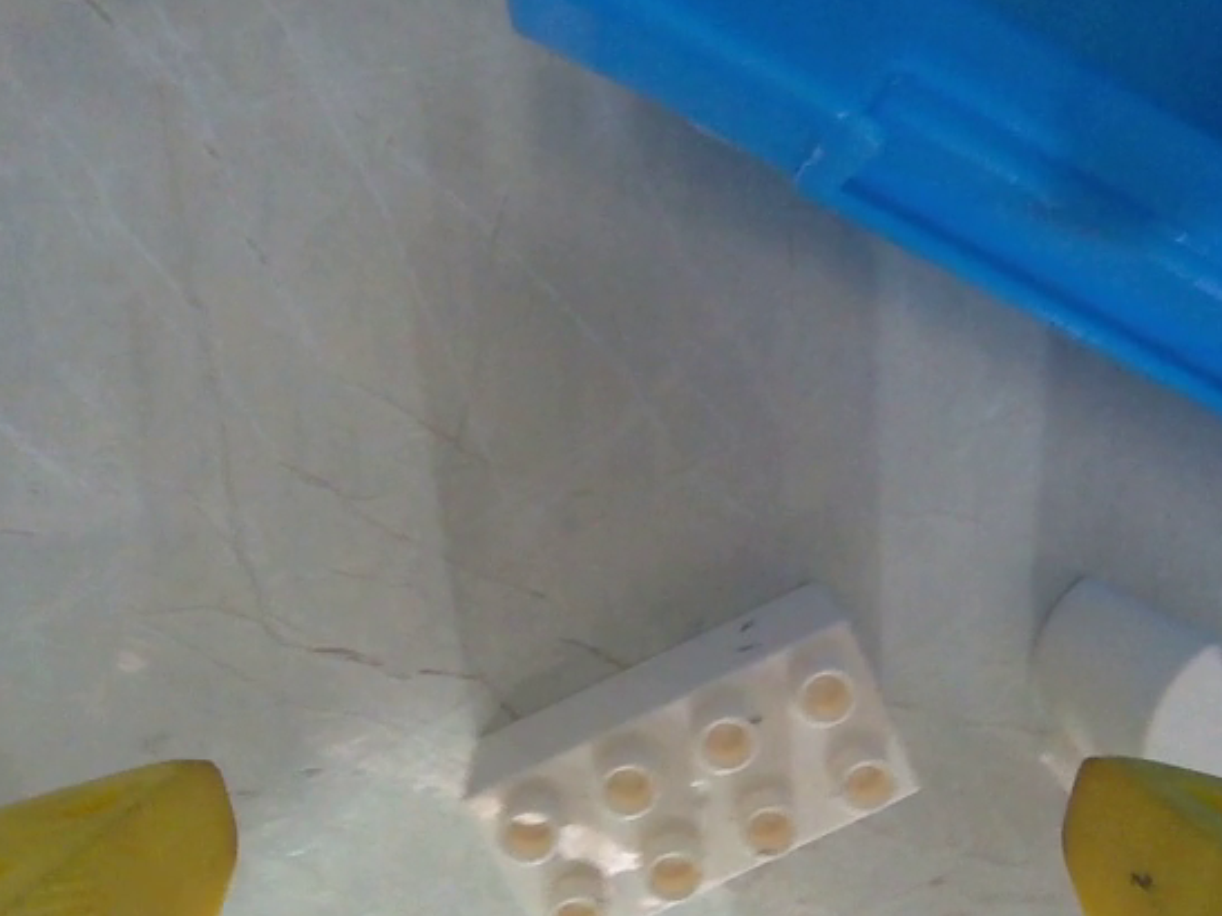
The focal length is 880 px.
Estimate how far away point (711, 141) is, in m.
0.134
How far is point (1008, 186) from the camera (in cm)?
9.1
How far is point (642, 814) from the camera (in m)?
0.128
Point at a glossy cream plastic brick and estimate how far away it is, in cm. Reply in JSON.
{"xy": [684, 774], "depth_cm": 13.1}
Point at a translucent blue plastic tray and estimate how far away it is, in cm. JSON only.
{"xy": [1111, 126], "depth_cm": 8.4}
